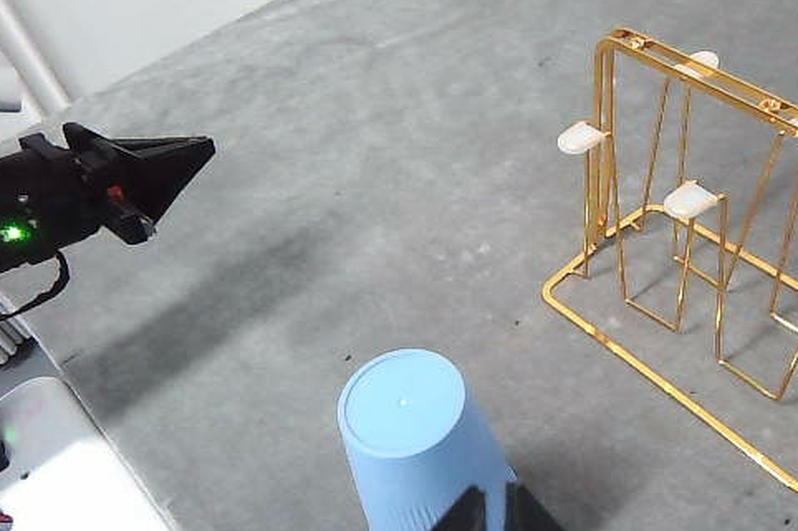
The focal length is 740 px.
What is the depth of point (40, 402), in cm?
53.1
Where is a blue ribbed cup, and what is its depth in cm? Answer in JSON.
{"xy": [418, 437], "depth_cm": 31.5}
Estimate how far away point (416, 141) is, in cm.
67.2
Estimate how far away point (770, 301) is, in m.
0.513
